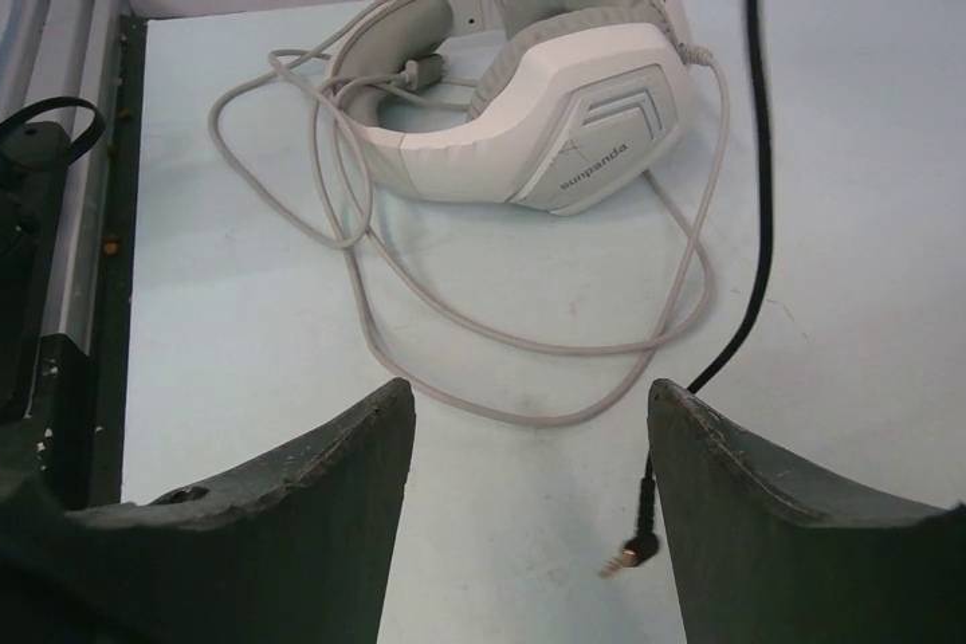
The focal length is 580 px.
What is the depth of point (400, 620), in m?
0.202
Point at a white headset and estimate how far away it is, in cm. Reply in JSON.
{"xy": [578, 110], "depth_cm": 26.1}
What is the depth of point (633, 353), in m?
0.276
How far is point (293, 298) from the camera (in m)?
0.282
